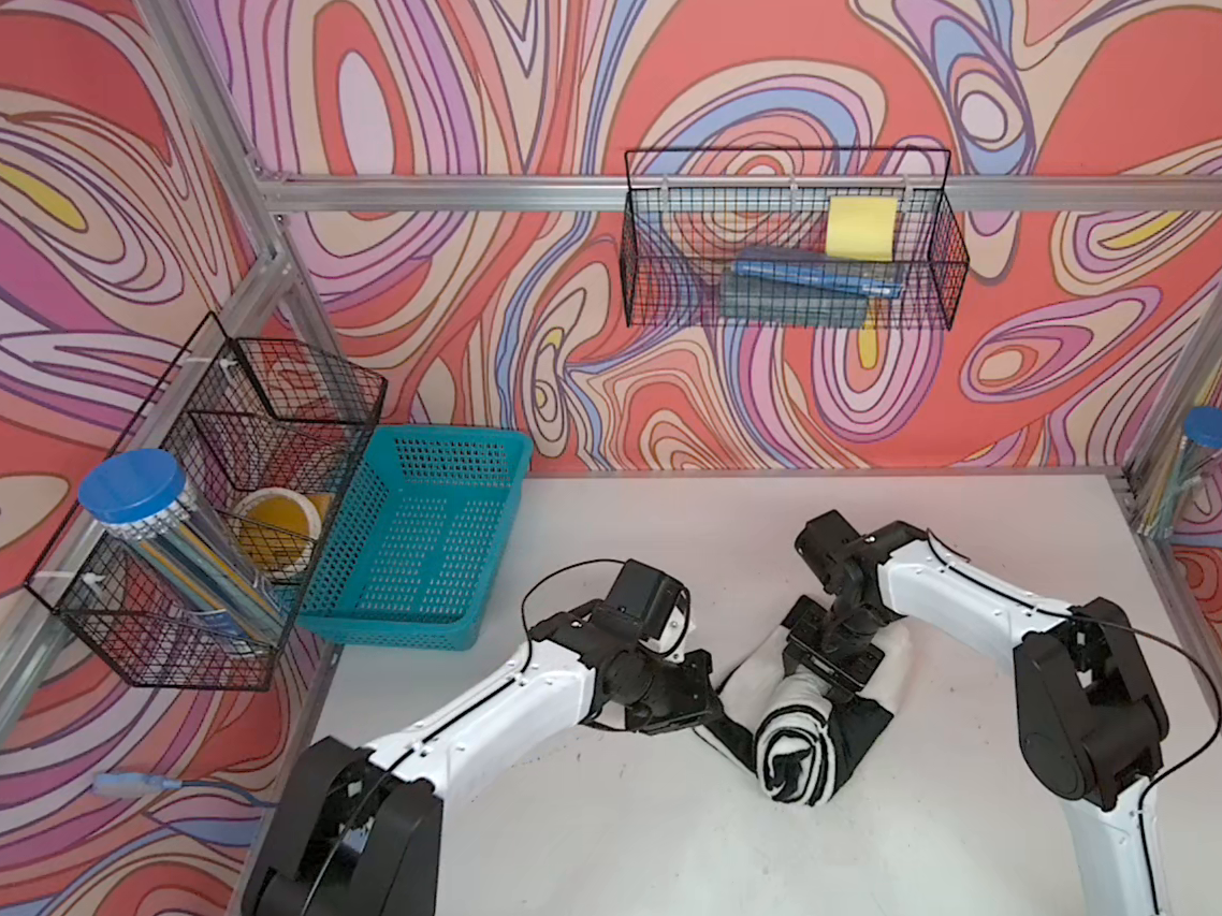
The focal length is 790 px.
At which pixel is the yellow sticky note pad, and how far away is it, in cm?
(857, 228), 90.9 cm
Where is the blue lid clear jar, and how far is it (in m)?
(139, 496), 0.574 m
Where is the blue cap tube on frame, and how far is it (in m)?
(1207, 433), 1.037 m
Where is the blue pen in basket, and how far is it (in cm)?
(790, 273), 89.4 cm
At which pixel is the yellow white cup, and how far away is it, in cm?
(278, 534), 71.6 cm
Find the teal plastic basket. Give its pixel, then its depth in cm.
(411, 554), 112.9 cm
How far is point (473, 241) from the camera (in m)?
0.977
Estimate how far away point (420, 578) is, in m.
1.098
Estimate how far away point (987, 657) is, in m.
0.631
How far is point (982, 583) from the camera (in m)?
0.648
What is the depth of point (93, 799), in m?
0.690
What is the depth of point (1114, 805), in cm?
58.4
